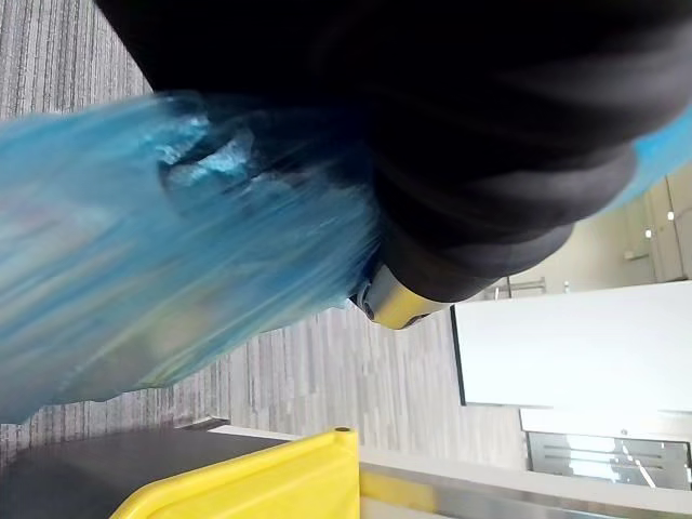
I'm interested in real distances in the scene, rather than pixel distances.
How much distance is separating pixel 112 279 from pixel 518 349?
2.737 meters

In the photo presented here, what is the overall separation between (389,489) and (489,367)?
7.589ft

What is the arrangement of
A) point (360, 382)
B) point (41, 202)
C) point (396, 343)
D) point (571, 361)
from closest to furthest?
point (41, 202)
point (360, 382)
point (396, 343)
point (571, 361)

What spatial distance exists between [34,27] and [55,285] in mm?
786

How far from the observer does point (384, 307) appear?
11.7 centimetres

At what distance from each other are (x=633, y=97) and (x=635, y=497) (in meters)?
0.436

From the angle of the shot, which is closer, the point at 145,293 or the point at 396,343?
the point at 145,293

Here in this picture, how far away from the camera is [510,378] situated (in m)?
2.416

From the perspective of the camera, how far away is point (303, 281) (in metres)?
0.097

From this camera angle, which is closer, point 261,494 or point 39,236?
point 39,236

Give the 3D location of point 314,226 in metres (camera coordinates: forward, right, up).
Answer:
(0.087, -0.011, 0.012)

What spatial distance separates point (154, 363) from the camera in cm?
9.5

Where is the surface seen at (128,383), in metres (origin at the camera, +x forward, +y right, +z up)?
(0.096, -0.066, -0.033)

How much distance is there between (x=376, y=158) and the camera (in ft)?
0.240

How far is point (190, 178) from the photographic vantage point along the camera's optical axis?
6.9 centimetres

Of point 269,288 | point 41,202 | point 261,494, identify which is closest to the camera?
point 41,202

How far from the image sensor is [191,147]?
0.219 feet

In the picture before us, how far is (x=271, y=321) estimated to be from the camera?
10.2cm

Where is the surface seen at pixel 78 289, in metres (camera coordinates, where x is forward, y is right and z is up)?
(0.073, -0.061, -0.004)

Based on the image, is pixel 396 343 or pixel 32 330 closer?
pixel 32 330

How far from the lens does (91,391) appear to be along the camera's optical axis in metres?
0.093

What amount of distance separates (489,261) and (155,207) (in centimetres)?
7.5

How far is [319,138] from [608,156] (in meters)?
0.055
